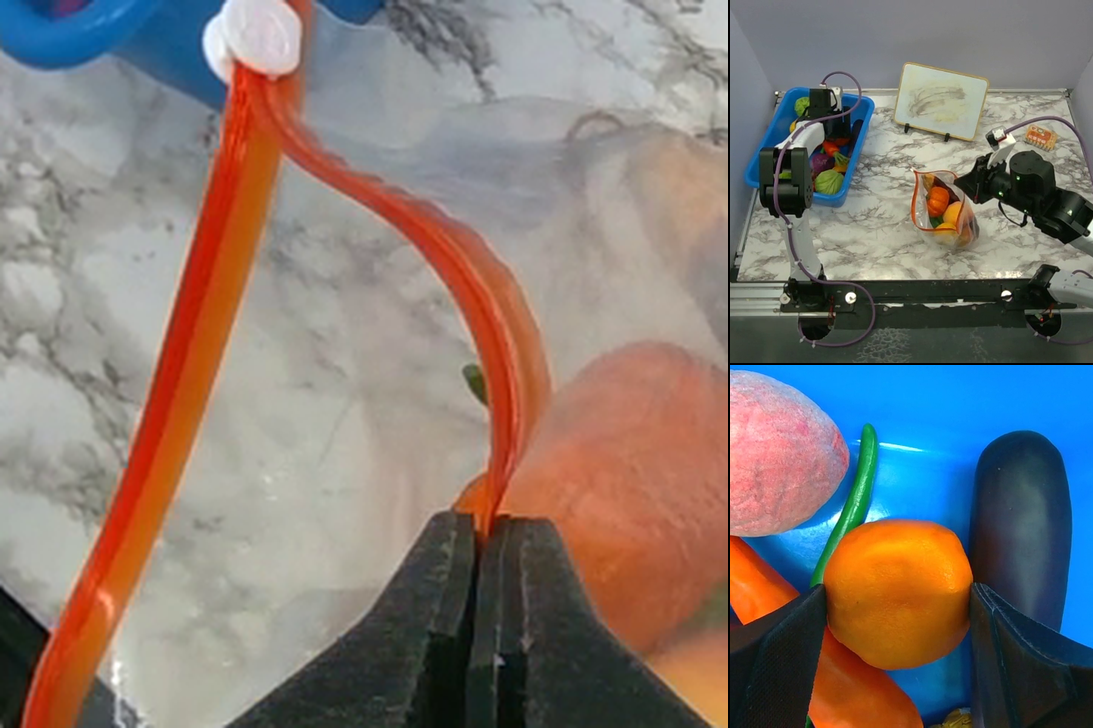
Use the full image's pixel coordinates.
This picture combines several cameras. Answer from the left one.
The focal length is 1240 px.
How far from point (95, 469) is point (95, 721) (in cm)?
10.5

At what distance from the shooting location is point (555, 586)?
114mm

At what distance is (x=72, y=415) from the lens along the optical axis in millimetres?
564

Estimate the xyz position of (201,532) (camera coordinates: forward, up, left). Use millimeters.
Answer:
(512, -68, 63)

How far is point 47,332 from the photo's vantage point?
0.586 m

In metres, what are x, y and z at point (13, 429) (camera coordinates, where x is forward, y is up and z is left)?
(0.579, -0.030, 0.153)

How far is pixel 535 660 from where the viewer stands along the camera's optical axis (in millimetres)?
95

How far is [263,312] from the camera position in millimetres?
528

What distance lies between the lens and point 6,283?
0.607 meters

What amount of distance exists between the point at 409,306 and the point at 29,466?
0.191 metres

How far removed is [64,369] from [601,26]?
0.277m

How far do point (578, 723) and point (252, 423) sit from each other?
437 mm

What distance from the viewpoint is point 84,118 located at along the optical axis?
613mm

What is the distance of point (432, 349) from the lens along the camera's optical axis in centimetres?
48.4

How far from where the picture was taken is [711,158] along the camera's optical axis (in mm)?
443

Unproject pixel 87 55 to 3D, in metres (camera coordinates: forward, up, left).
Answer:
(0.444, 0.105, 0.093)
